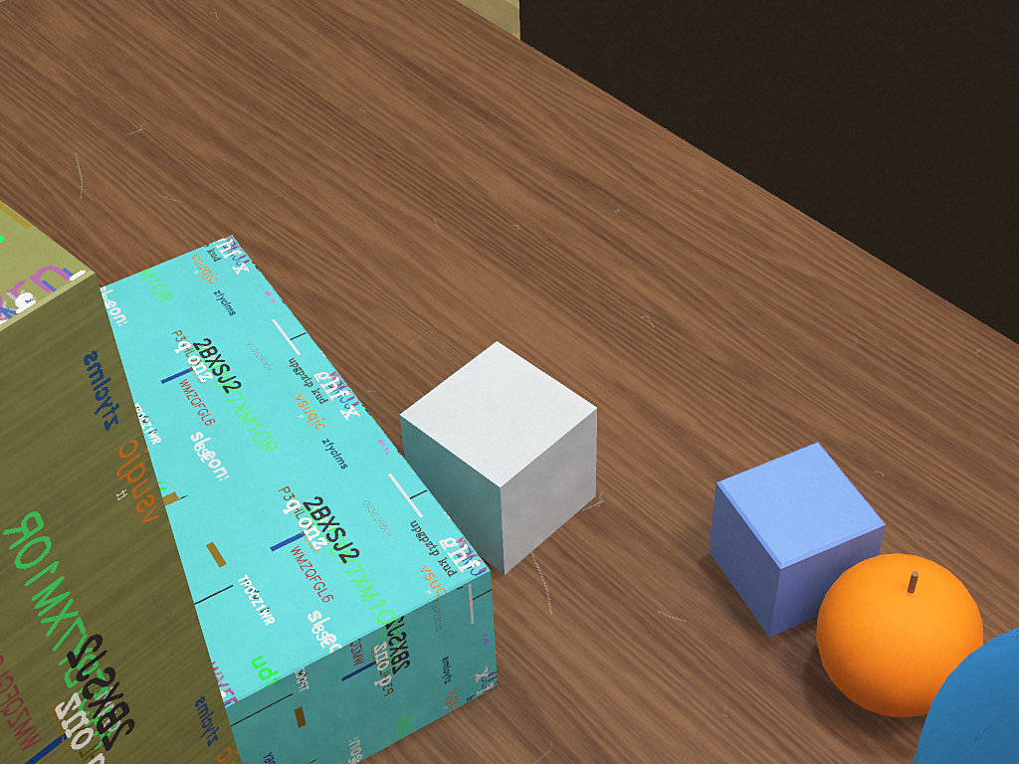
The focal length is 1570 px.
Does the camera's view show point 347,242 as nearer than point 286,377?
No

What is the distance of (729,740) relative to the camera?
0.586 m

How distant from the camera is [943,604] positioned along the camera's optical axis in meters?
0.560

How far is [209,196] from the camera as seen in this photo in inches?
32.02

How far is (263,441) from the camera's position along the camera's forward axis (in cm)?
59.4

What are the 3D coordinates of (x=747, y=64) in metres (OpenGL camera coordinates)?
(0.169, 0.226, -1.114)

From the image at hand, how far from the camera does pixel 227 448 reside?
0.592 m

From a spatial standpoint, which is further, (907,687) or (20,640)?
(907,687)

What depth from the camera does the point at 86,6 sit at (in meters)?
0.939

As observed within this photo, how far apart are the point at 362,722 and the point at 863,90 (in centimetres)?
63.8

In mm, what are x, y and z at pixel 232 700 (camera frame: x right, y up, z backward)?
(-91, -105, -516)

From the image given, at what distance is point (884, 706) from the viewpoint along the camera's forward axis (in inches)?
22.29

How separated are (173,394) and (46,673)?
23.1 centimetres

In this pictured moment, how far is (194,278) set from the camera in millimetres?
658

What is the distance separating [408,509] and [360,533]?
0.020 meters

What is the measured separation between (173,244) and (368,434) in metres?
0.242

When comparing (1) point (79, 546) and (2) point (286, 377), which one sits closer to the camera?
(1) point (79, 546)
